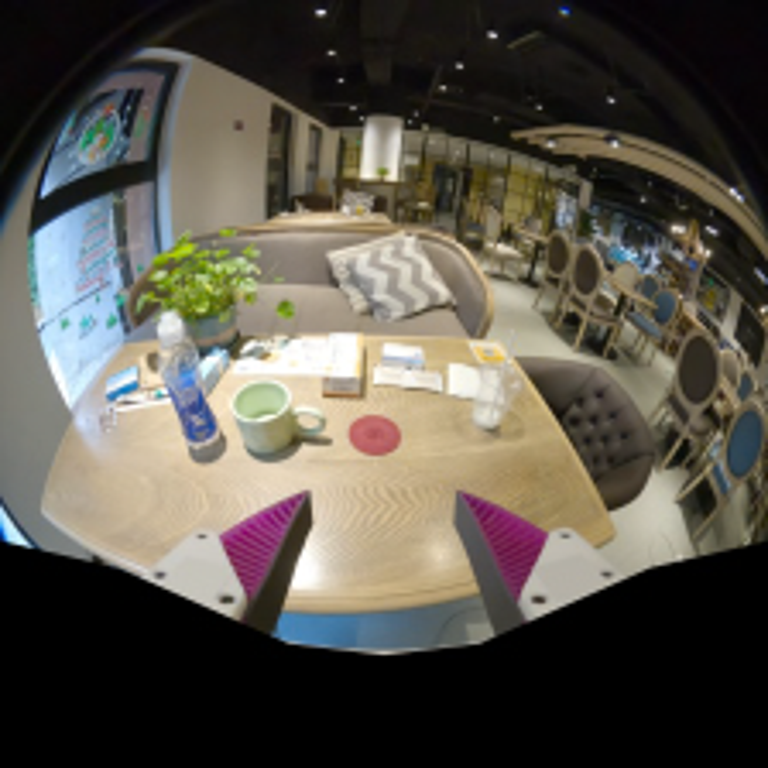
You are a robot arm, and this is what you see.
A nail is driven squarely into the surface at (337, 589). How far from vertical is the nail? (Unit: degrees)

0 deg

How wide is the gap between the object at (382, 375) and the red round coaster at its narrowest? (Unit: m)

0.10 meters

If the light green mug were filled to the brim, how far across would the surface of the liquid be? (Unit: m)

0.10 meters

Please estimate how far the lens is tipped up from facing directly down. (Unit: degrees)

51 deg

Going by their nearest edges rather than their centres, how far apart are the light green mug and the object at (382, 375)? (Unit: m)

0.18 meters

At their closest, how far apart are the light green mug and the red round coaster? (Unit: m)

0.05 meters

